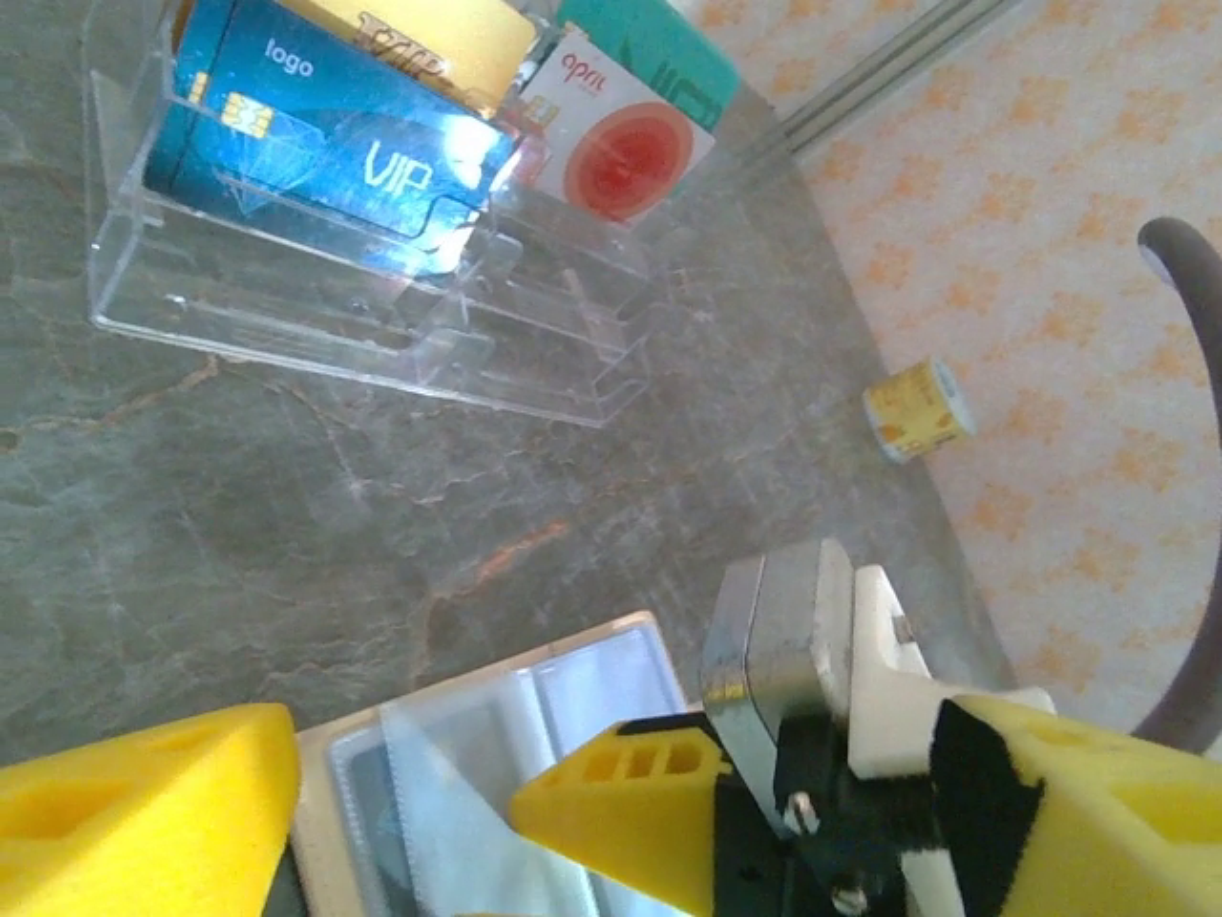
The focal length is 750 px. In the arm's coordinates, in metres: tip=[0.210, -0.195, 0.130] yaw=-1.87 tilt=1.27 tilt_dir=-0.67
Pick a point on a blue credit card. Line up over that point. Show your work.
Blue credit card: at (294, 138)
Going straight down, the gripper lands at: (195, 853)
Gap right in the picture ≈ -0.048 m (measured parallel to the ground, though from here the point appears right of the landing spot)
Gap up in the picture ≈ 0.158 m
Picture right, in the arm's axes = (cos(yaw), sin(yaw)) = (cos(-1.87), sin(-1.87)) = (-0.295, -0.956)
Picture up, in the arm's axes = (-sin(yaw), cos(yaw)) = (0.956, -0.295)
Move = gap right × picture right + gap up × picture up = -0.048 × (-0.295, -0.956) + 0.158 × (0.956, -0.295) = (0.165, -0.001) m
Target = tip + move = (0.210, -0.195) + (0.165, -0.001) = (0.375, -0.196) m
Distance to move = √(0.165² + (-0.001)²) = 0.165 m
Already lined up (within 0.02 m)? 0.165 ≥ 0.02, so no
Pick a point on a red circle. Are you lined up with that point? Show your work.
Red circle: at (634, 153)
Going straight down, the gripper lands at: (195, 853)
Gap right in the picture ≈ 0.054 m
Gap up in the picture ≈ 0.236 m
Picture right, in the arm's axes = (cos(yaw), sin(yaw)) = (cos(-1.87), sin(-1.87)) = (-0.295, -0.956)
Picture up, in the arm's axes = (-sin(yaw), cos(yaw)) = (0.956, -0.295)
Move = gap right × picture right + gap up × picture up = 0.054 × (-0.295, -0.956) + 0.236 × (0.956, -0.295) = (0.210, -0.121) m
Target = tip + move = (0.210, -0.195) + (0.210, -0.121) = (0.420, -0.316) m
Distance to move = √(0.210² + (-0.121)²) = 0.242 m
Lined up (within 0.02 m)? 0.242 ≥ 0.02, so no
